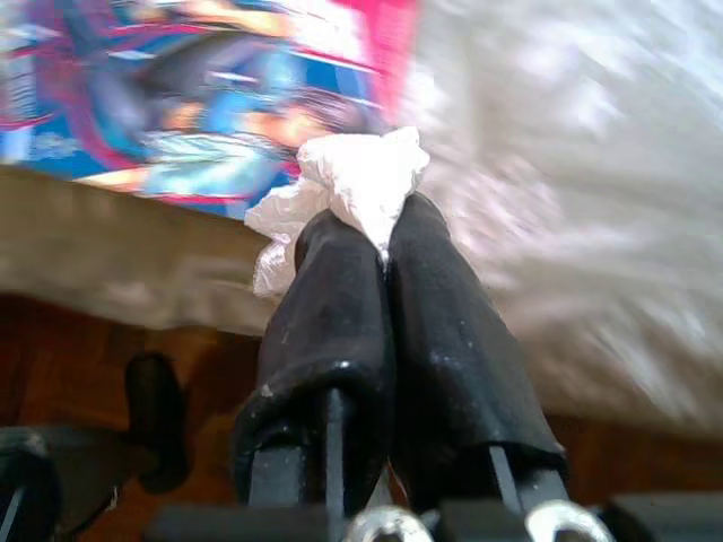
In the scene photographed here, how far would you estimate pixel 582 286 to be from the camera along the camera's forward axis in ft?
0.842

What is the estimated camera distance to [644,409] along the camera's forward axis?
287 mm

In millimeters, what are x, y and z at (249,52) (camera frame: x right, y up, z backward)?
(-62, 117, -244)

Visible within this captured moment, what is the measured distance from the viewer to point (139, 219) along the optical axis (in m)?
0.253

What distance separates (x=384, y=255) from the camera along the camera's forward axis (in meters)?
0.068

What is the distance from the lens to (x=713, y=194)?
0.253 metres

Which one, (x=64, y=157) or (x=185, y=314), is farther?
(x=185, y=314)

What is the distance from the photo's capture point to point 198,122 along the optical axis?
24.2 centimetres

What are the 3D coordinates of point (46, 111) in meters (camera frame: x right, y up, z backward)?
(-0.170, 0.084, -0.240)

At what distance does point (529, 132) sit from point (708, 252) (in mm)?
122

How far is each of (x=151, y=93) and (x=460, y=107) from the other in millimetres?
170

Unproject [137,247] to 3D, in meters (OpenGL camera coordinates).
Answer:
(-0.132, 0.012, -0.262)

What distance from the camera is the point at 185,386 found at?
0.688m

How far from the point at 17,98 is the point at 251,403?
0.264m

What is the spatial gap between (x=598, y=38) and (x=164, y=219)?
0.872 feet

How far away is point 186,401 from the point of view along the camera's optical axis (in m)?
0.689

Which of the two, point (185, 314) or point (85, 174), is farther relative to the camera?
point (185, 314)

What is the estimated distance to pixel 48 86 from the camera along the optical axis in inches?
9.50

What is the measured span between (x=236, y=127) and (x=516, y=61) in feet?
0.530

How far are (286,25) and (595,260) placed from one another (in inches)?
8.51
